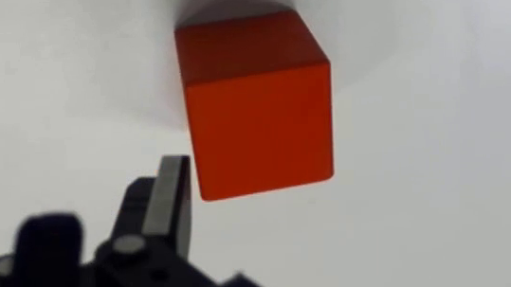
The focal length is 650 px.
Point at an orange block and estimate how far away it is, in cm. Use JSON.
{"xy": [253, 62], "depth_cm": 22.0}
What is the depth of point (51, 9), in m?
0.24
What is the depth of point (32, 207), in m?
0.28
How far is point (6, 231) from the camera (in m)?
0.29
